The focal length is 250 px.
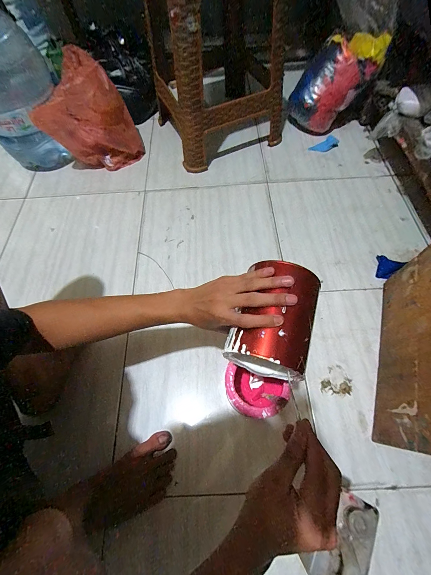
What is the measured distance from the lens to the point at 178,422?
0.521m

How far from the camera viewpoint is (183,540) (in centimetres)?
43.0

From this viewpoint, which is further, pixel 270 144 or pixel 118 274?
pixel 270 144

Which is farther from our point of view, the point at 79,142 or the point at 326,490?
the point at 79,142

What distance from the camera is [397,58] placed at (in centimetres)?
76.6

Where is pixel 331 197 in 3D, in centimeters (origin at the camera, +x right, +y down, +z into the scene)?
(35.6, -27.5, 78.3)

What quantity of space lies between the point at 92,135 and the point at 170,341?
697 millimetres

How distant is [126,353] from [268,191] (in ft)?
2.081

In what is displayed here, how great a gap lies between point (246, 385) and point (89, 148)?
0.889 meters

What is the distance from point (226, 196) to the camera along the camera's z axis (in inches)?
31.79

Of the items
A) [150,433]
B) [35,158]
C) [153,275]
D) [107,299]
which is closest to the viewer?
[107,299]

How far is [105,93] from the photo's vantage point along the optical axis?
2.469 feet

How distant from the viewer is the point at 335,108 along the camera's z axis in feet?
2.837

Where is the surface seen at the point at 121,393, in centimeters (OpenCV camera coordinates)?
(-20.7, 23.3, 56.0)

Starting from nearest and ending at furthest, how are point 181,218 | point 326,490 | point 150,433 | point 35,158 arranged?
point 326,490, point 150,433, point 181,218, point 35,158

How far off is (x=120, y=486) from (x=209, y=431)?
18.1 centimetres

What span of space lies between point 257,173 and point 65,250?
64.3cm

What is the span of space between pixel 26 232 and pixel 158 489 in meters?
0.789

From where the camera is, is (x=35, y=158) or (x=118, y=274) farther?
(x=35, y=158)

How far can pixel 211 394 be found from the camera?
546 mm

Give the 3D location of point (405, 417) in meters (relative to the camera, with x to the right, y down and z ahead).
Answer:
(0.312, 0.213, 0.418)

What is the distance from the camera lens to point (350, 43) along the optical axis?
0.776 metres

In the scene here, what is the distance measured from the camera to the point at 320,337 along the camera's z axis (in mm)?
583
